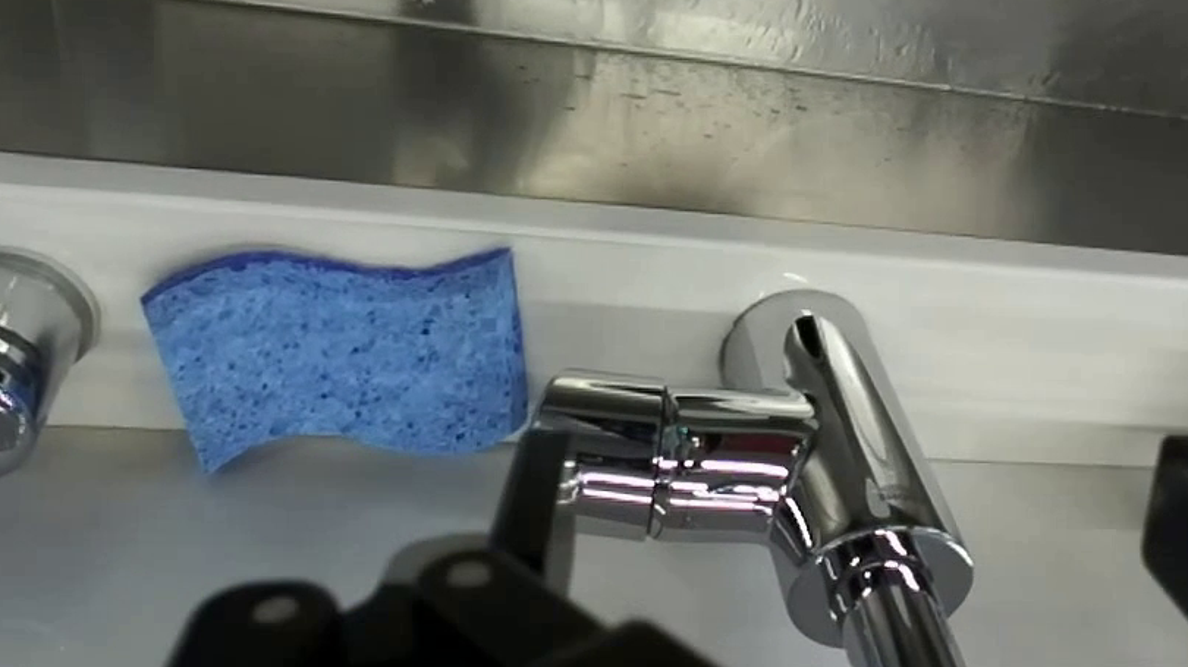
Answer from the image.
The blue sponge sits 33.0 cm from the camera.
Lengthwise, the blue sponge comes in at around 10.6 cm.
